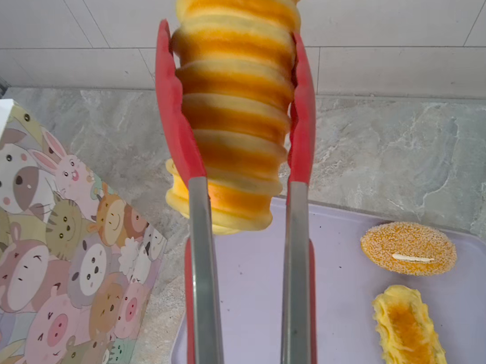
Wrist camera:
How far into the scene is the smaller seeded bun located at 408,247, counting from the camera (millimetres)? That's 363 millimetres.
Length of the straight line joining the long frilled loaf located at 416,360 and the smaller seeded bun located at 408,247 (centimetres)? I'd say 11.8 centimetres.
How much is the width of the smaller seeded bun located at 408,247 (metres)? Around 0.060 metres, I'd say.
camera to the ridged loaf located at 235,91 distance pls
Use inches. Its depth is about 4.5 inches.
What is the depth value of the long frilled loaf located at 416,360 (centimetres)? Roughly 32.4 centimetres from the viewpoint.
